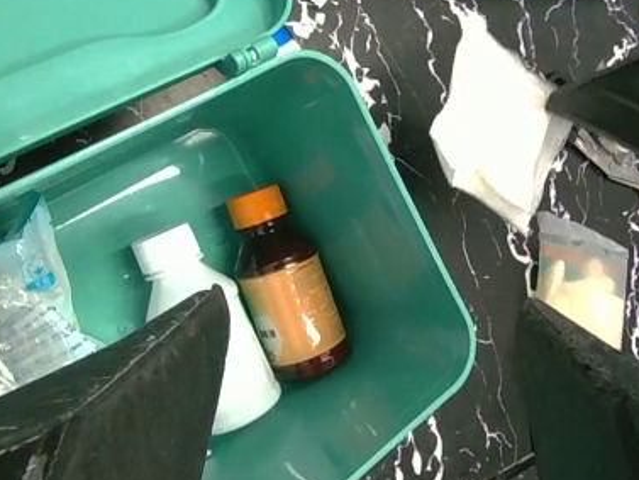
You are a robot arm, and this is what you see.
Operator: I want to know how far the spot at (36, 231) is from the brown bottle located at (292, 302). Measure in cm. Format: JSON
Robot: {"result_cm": 12.1}
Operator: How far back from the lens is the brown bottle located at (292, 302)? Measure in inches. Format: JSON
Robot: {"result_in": 13.2}
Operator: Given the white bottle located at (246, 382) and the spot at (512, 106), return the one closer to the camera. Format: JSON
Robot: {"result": "white bottle located at (246, 382)"}
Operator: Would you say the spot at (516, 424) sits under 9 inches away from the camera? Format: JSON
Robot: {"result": false}
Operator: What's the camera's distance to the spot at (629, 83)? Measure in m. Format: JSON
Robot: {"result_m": 0.352}
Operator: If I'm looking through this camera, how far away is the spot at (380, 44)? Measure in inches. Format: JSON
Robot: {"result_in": 16.6}
